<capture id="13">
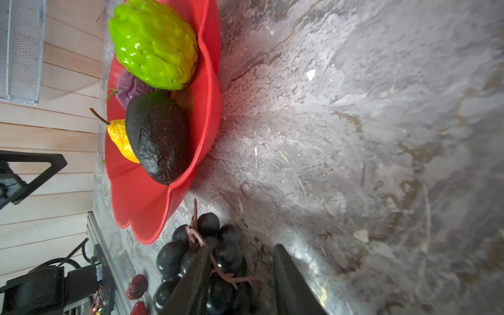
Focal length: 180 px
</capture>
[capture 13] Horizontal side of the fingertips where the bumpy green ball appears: left
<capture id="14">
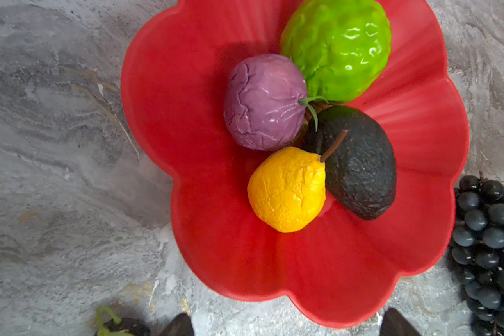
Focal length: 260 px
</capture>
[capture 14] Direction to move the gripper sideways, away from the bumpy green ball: left.
